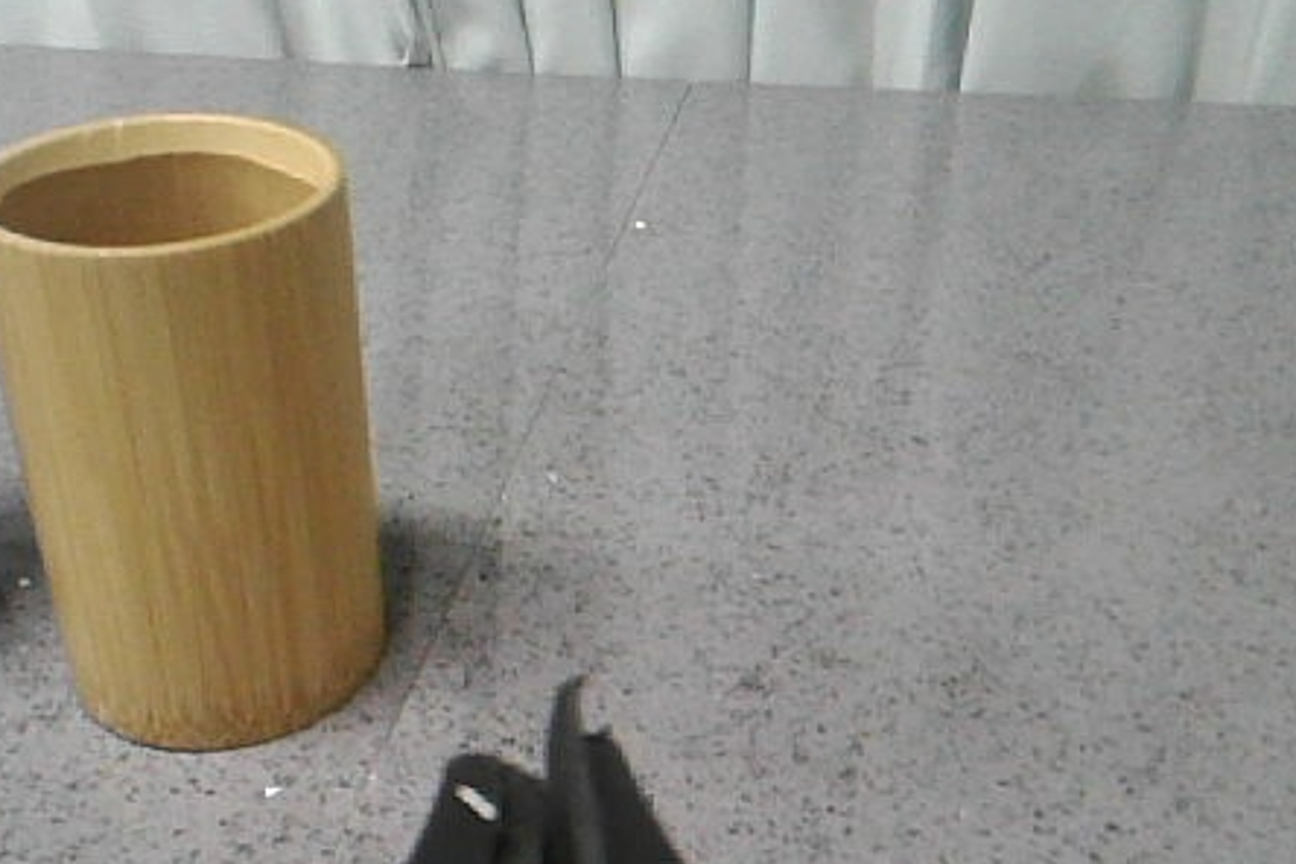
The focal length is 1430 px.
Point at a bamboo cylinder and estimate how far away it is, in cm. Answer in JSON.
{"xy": [159, 252], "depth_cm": 28.1}
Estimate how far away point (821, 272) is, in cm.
56.9
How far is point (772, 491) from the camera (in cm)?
43.7
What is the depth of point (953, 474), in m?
0.442
